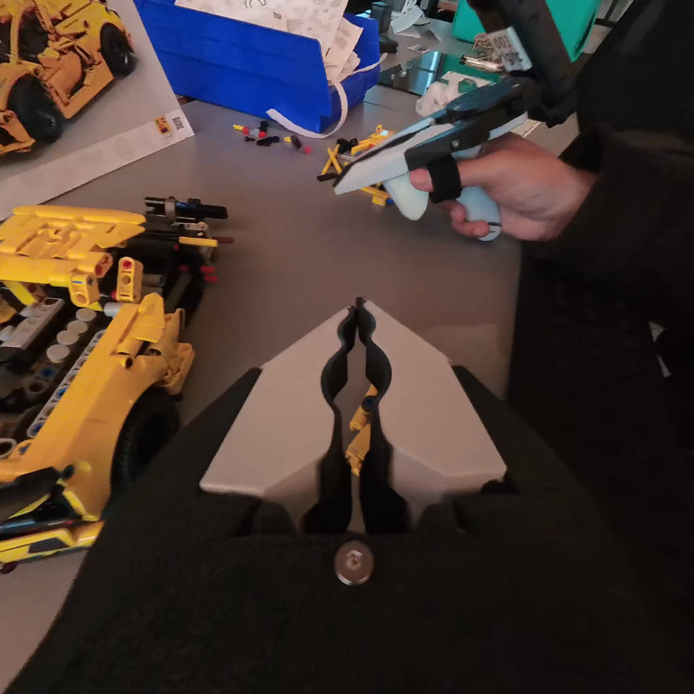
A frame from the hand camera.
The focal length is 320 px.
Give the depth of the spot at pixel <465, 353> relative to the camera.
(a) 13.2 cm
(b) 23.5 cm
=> b
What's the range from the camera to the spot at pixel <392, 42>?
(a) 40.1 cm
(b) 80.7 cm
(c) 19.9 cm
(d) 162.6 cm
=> b
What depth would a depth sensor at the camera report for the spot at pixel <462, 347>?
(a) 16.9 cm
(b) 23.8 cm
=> b
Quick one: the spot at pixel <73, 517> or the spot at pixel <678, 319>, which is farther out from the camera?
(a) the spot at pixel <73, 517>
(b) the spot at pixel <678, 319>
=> b
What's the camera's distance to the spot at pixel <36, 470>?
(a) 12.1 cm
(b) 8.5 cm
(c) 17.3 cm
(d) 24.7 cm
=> a
